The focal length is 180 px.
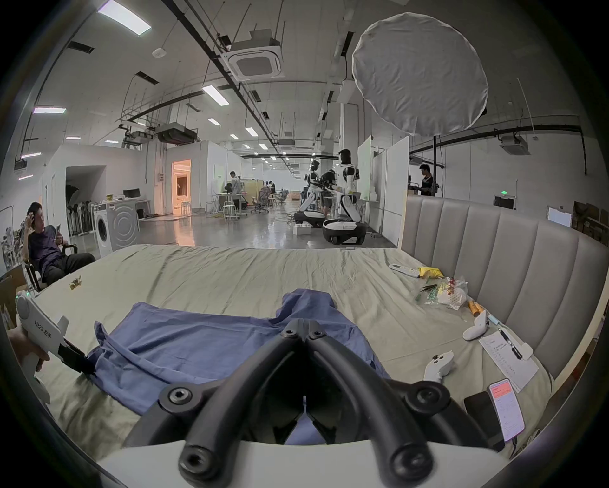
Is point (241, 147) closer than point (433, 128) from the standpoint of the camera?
No

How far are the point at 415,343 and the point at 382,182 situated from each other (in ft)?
11.591

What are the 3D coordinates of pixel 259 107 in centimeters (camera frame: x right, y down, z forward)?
(-181.4, -544.3, 569.0)

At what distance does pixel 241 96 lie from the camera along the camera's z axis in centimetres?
365.2

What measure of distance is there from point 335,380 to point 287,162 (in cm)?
736.8

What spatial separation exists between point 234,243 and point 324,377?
10.200ft

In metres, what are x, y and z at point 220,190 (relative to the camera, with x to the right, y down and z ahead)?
(-3.357, -2.138, 6.453)

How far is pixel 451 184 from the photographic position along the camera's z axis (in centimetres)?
510.8

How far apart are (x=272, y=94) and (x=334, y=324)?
7450 mm

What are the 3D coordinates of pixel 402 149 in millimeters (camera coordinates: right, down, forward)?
(1502, -1460, 2278)

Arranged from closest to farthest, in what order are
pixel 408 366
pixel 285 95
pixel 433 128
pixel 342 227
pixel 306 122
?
pixel 408 366, pixel 433 128, pixel 342 227, pixel 285 95, pixel 306 122

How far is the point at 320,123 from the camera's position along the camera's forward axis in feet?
20.754

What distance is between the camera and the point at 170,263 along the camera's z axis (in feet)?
2.371

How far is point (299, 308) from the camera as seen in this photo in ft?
1.477

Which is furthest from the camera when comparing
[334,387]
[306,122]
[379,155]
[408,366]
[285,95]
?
[306,122]

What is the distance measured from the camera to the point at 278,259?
0.859m

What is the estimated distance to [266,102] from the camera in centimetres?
544.1

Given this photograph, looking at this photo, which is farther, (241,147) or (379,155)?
(241,147)

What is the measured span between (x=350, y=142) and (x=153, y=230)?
655.5cm

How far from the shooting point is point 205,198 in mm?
5953

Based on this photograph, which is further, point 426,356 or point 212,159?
point 212,159

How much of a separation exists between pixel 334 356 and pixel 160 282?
0.742m

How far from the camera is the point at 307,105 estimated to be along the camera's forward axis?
5.626 metres
